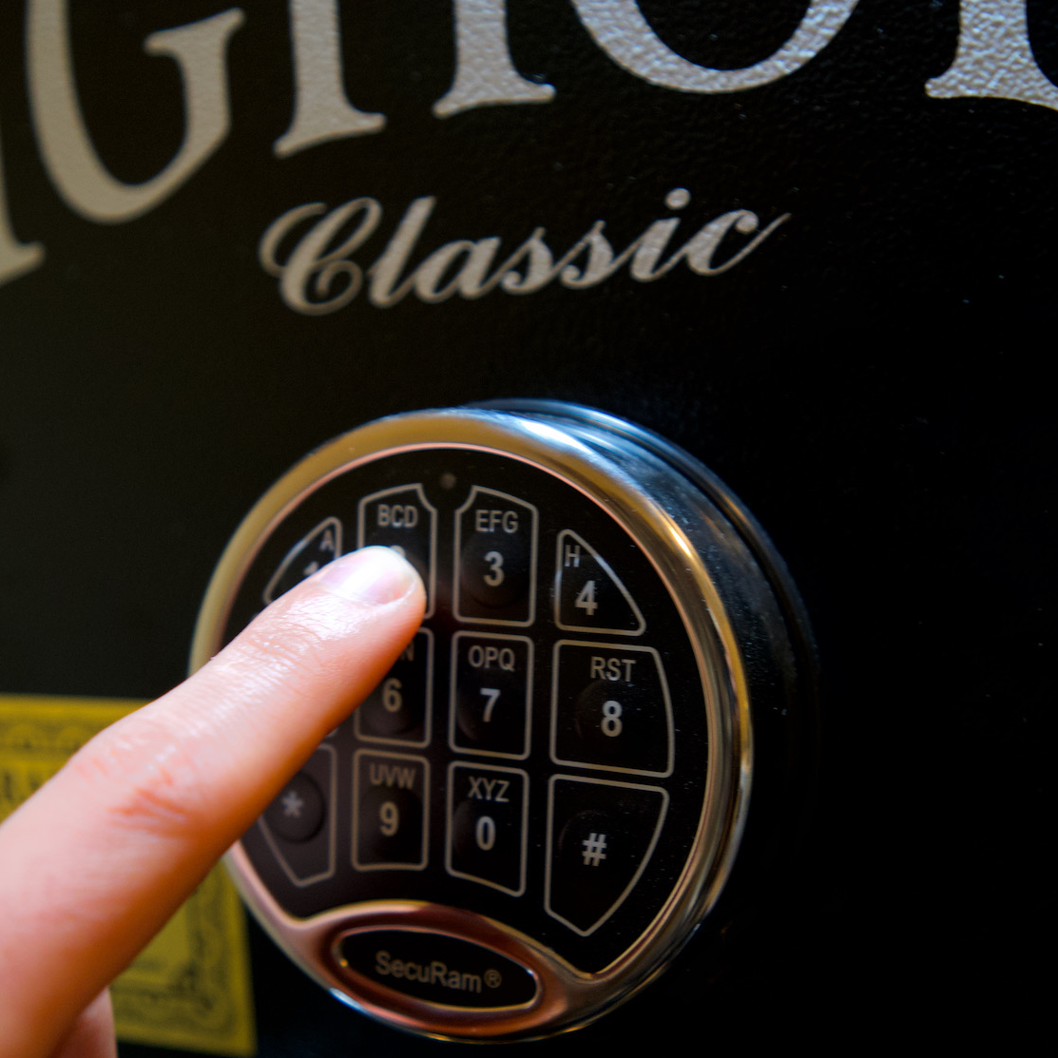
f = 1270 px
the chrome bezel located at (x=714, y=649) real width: 78 mm
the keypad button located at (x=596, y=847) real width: 13 mm
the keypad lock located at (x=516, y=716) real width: 81 mm
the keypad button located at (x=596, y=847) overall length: 19 mm
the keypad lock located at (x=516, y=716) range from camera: 161 mm
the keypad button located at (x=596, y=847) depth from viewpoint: 157 mm
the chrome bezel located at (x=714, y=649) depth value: 151 mm
